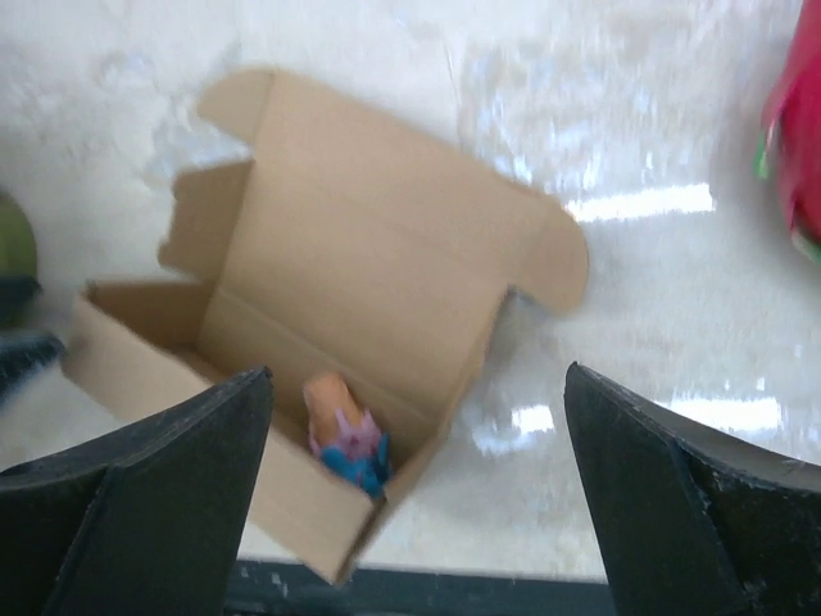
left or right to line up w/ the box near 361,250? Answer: left
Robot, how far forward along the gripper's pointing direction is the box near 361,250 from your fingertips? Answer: 13.9 centimeters
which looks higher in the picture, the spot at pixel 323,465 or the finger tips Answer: the finger tips
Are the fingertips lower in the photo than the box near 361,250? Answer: yes
